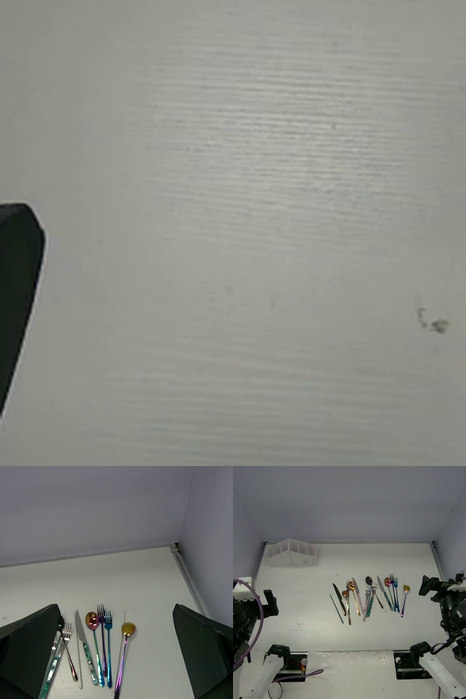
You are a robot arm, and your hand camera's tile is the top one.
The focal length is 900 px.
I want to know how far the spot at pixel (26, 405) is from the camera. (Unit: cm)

~47.2 cm

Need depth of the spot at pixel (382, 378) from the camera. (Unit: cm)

~45.4 cm

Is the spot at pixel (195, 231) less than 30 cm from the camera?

no

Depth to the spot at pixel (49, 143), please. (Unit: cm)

~50.1 cm

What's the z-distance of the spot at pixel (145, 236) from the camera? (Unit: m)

~0.484 m

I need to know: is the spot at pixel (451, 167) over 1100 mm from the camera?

no

